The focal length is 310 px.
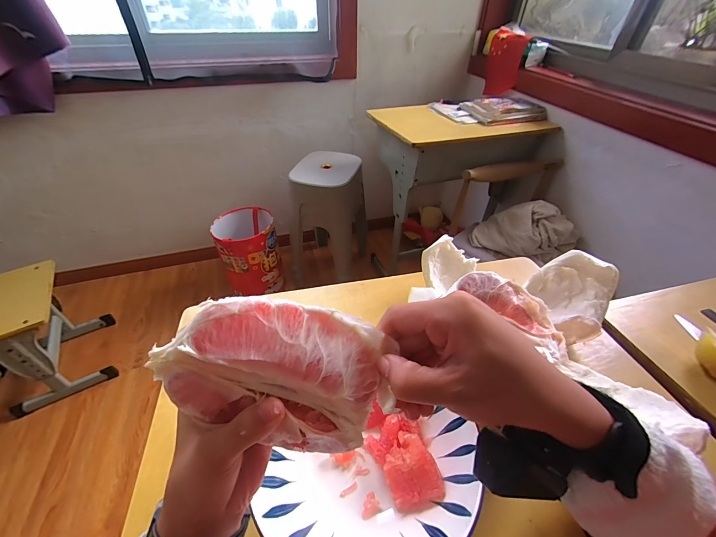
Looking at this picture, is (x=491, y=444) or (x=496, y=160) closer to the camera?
(x=491, y=444)

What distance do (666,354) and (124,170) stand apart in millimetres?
1784

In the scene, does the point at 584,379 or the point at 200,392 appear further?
the point at 584,379

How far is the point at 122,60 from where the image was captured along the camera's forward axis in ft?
3.573

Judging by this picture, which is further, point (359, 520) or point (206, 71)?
point (206, 71)

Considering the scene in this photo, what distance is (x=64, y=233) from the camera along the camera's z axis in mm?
1375

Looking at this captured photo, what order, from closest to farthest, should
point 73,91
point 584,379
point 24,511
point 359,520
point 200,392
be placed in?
1. point 200,392
2. point 359,520
3. point 584,379
4. point 24,511
5. point 73,91

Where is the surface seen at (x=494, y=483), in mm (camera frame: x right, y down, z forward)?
(82, 129, 188)

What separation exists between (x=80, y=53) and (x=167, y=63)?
244mm

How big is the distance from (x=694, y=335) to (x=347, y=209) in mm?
1063

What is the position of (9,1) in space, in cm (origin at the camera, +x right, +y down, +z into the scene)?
(-98.5, -75.4, 88.2)

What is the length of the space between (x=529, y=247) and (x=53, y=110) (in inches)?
68.06

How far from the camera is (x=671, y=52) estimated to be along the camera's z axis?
39.56 inches

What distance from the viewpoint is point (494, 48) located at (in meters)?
1.367

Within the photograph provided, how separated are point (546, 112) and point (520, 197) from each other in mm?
323

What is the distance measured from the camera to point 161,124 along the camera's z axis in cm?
129.9

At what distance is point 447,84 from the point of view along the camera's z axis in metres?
1.543

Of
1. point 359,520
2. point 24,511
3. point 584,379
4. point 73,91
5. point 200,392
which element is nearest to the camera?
point 200,392

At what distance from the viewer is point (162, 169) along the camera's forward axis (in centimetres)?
141.7

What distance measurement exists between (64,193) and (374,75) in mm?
1399

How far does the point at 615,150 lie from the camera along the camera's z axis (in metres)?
0.944

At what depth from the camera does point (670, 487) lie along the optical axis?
18.2 cm

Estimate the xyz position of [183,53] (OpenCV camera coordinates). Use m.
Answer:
(-0.691, -0.851, 1.235)
